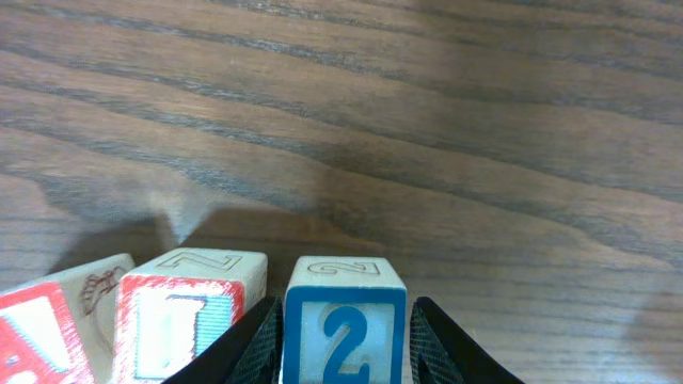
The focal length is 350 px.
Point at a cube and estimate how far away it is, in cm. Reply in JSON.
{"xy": [345, 299], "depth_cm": 8.3}
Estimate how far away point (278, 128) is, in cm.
11.1
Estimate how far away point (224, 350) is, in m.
0.064
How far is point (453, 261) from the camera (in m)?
0.115
